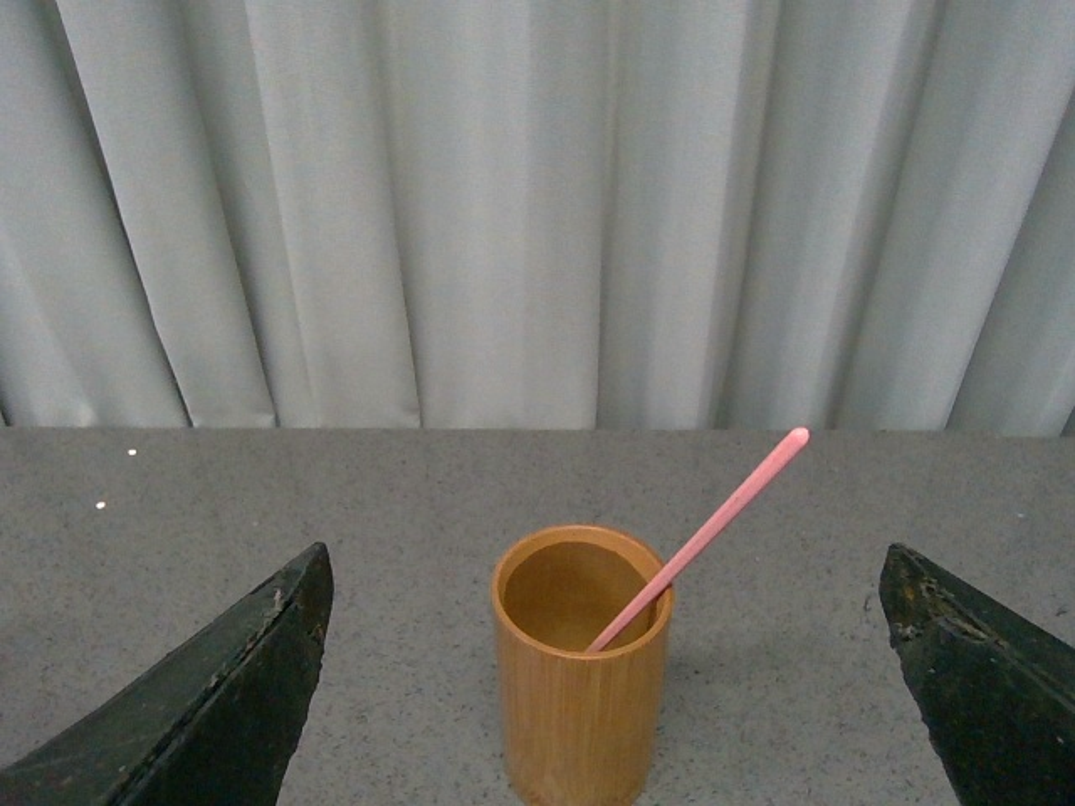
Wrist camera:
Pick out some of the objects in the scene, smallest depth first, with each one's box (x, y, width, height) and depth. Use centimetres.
orange cup: [490, 526, 184, 280]; 29.1 cm
gray curtain: [0, 0, 1075, 435]; 58.0 cm

